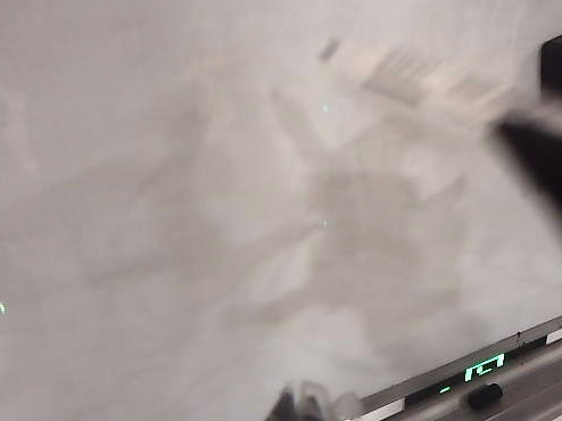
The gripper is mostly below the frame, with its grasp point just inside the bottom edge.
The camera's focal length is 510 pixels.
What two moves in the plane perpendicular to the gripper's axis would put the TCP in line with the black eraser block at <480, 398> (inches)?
right by 5.3, then down by 12.8
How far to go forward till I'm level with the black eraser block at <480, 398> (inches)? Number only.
11.0
